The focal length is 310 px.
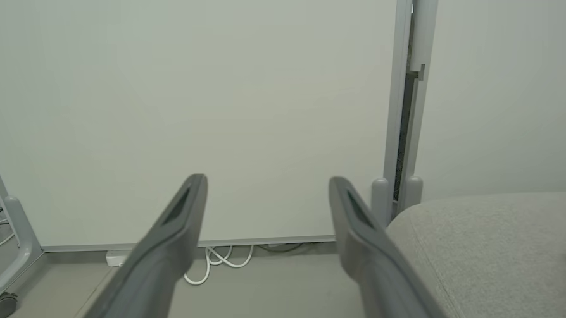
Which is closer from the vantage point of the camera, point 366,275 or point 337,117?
point 366,275

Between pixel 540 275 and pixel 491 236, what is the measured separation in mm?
70

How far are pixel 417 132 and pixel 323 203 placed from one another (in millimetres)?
275

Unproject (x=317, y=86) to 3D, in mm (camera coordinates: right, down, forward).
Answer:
(73, -155, 669)

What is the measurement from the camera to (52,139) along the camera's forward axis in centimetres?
71.3

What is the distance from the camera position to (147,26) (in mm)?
620

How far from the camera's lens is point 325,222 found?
80.5 cm

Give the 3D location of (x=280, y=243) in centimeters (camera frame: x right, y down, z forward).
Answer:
(-0.7, 22.9, 83.3)

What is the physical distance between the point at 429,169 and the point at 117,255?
2.877 feet

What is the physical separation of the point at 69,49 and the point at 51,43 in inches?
1.51

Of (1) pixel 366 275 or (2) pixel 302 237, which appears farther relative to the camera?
(2) pixel 302 237

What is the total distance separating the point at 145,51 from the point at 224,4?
19.1 centimetres

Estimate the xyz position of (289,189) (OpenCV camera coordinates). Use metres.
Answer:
(0.015, 0.076, 0.767)

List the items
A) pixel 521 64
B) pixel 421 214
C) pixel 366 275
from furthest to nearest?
pixel 521 64 → pixel 421 214 → pixel 366 275

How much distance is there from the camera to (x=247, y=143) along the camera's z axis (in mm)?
720

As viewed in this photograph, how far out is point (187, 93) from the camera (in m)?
0.673

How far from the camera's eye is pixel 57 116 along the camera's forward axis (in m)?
0.692

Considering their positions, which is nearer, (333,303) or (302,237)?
(333,303)

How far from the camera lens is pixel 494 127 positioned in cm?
70.5

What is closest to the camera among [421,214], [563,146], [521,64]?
[421,214]

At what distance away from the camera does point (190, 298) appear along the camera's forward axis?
748 mm

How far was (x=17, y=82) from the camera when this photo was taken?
66.1cm

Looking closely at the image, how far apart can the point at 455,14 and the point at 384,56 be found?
0.150m
